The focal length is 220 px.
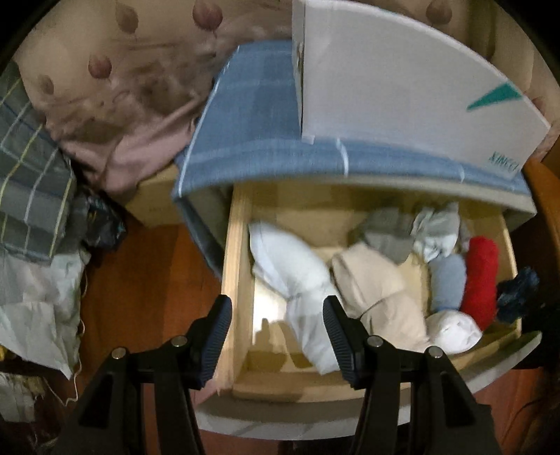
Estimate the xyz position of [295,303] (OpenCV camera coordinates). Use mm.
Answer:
(18, 63, 211)

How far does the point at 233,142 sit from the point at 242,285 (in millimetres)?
134

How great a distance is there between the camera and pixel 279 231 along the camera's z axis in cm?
23.8

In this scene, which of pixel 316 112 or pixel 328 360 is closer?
pixel 316 112

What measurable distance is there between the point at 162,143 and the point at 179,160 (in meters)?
0.082

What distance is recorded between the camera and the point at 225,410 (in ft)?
0.400

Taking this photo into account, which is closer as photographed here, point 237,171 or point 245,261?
point 237,171

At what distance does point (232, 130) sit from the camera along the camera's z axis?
172 mm

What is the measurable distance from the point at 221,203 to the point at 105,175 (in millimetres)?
507

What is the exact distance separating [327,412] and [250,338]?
0.439ft

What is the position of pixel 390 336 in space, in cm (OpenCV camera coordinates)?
(10.1, 8.6, 15.9)

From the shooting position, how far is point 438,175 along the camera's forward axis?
0.474 ft

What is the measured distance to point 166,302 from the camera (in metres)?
0.570

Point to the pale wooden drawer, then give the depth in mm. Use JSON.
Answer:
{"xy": [238, 280], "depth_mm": 194}

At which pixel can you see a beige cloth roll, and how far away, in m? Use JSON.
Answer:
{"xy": [378, 291], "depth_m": 0.191}

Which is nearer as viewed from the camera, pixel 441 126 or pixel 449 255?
pixel 441 126

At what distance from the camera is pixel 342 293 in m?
0.213

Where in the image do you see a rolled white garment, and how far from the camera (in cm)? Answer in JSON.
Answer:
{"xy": [298, 277], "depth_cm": 21.2}

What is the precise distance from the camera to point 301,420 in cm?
11.1

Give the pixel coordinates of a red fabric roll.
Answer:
(481,280)

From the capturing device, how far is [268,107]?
0.183 meters
